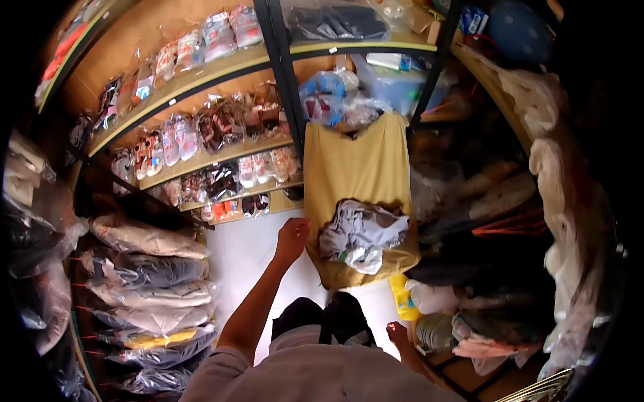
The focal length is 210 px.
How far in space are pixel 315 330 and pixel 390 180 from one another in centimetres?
72.0

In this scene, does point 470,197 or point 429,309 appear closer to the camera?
point 470,197

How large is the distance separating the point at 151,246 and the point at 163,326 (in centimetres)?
38.9

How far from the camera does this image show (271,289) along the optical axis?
406 mm

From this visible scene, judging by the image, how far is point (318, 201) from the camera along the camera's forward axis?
3.143ft

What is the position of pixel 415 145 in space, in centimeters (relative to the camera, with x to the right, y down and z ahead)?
(53.5, -32.6, 101.0)

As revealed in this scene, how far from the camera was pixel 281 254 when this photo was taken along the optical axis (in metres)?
0.452

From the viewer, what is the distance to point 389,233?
966 mm

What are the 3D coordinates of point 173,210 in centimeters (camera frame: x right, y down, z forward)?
(-96.5, 3.7, 112.7)

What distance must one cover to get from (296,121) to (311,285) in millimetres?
1156

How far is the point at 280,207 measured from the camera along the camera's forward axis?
1.496 meters

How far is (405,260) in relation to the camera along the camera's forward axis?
91.1 cm

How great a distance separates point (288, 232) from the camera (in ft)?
1.584

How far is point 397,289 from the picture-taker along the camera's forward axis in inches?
48.19

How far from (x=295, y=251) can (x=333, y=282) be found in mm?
575

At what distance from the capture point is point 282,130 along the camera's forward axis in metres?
0.745

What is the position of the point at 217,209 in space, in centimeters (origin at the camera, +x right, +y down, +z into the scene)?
(-78.5, 3.5, 147.2)

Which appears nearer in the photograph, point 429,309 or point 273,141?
point 273,141

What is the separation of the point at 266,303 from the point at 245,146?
1.901ft

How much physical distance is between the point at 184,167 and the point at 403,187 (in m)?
1.025
